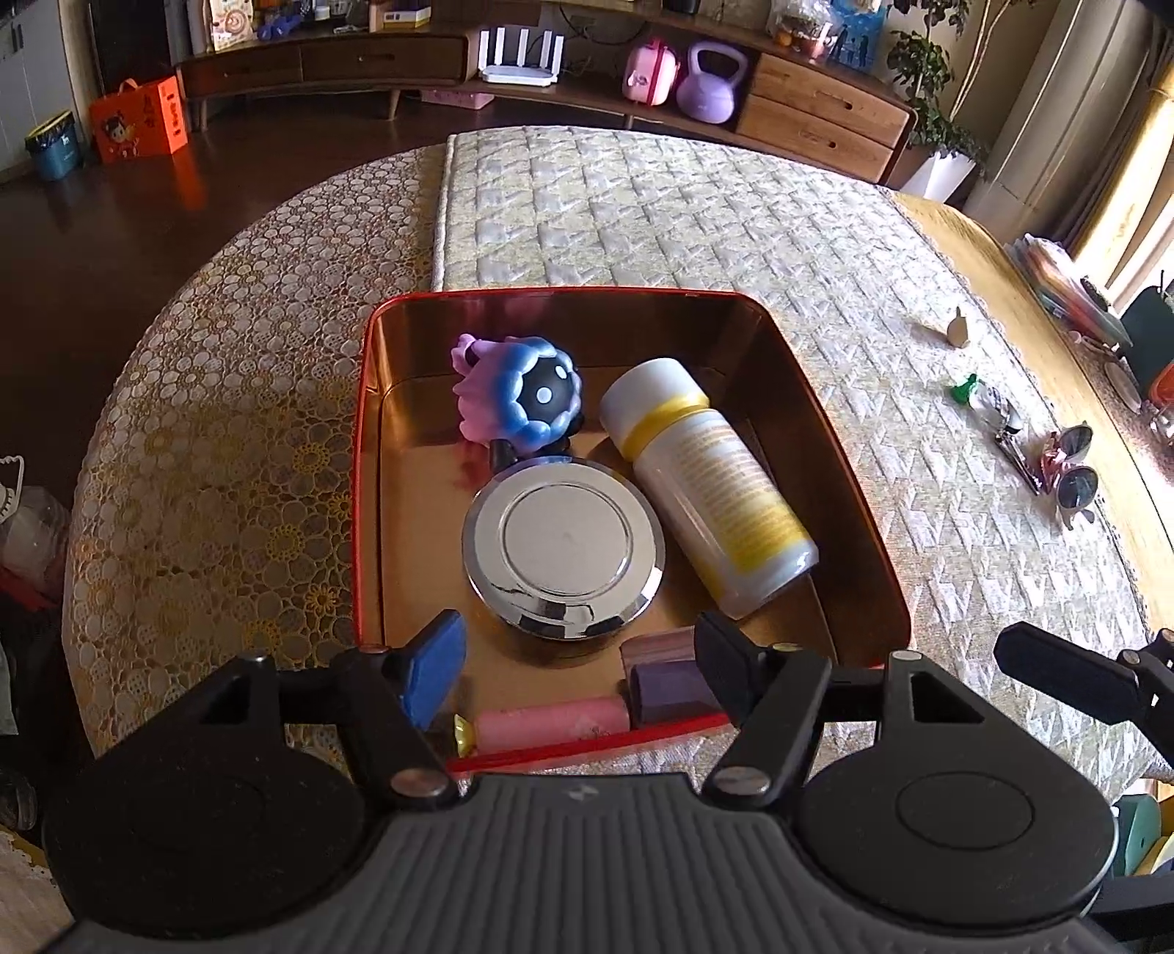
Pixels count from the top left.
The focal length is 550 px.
right or left: where does the round chrome tin near (563, 552) have to go to get to the small green-capped bottle?
right
Is a finger opening of 30 mm too small for the round chrome tin near (563, 552)? Return a boolean.
True
Is the round chrome tin near (563, 552) a place that the small green-capped bottle reaches by moving closer to the camera or farther from the camera?
closer
with the small green-capped bottle as reference, is the round chrome tin near (563, 552) up or down in the image
down
